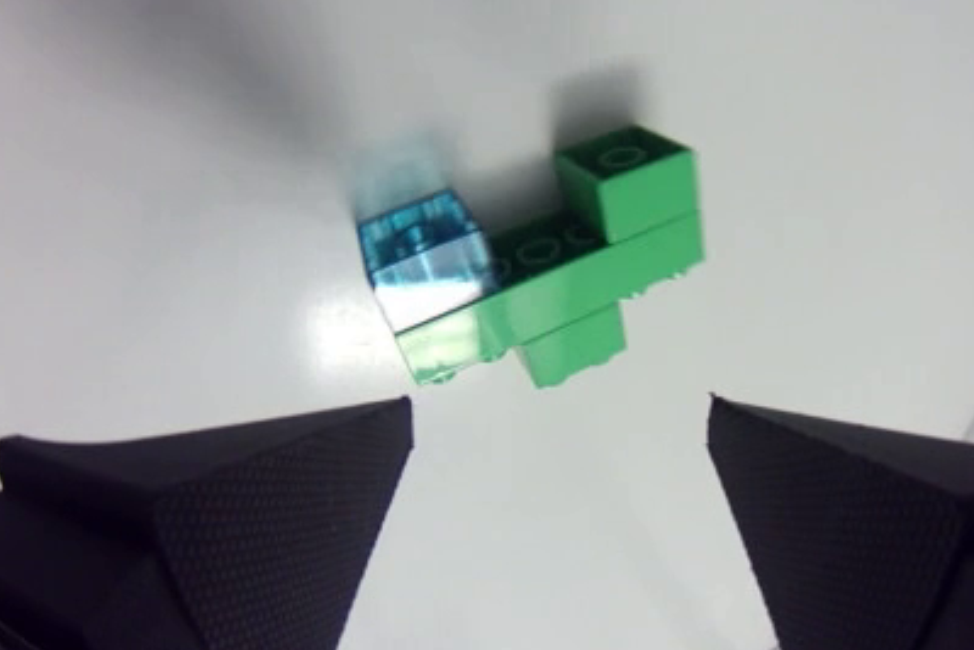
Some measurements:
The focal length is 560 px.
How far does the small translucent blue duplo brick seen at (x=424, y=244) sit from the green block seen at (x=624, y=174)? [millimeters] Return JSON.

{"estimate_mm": 55}

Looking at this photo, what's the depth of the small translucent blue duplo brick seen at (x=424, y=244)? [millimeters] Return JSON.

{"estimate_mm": 137}

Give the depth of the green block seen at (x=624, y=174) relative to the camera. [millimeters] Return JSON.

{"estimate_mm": 146}

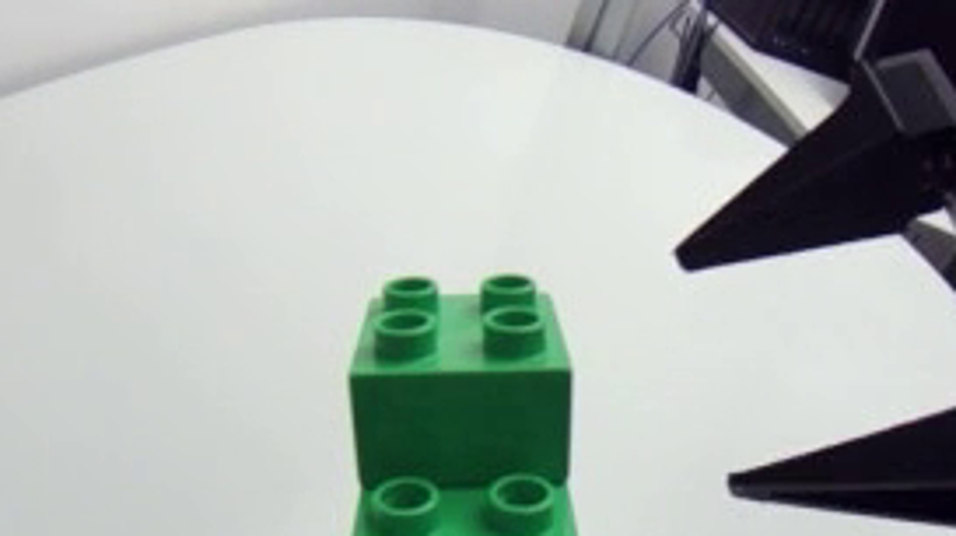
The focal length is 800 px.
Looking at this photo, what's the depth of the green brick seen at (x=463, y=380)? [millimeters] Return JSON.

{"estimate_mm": 113}

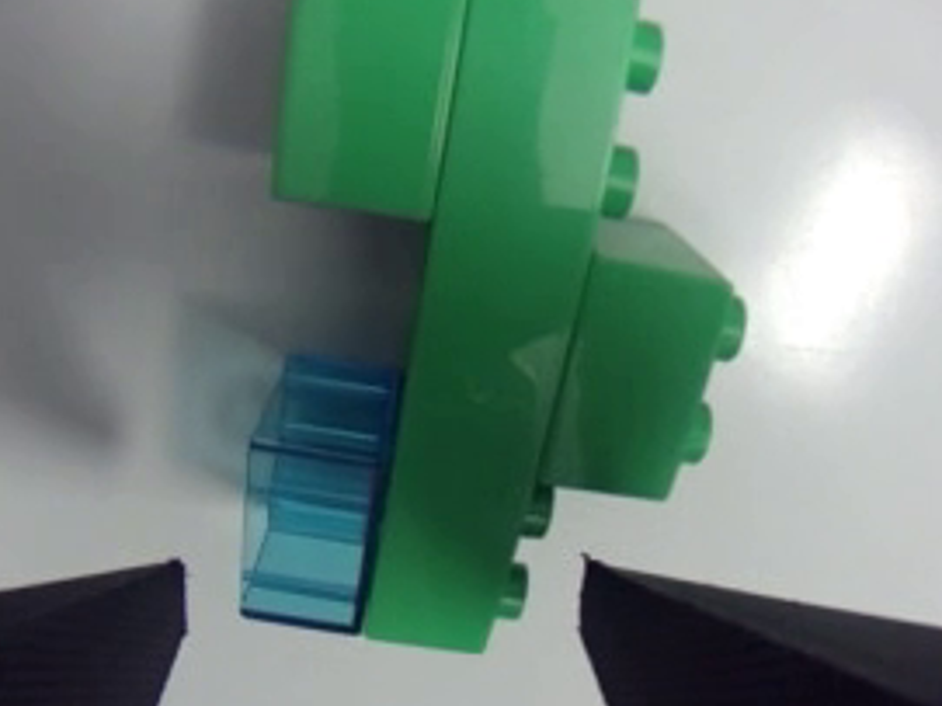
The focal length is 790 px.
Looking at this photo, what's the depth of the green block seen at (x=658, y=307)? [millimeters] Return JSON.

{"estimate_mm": 90}

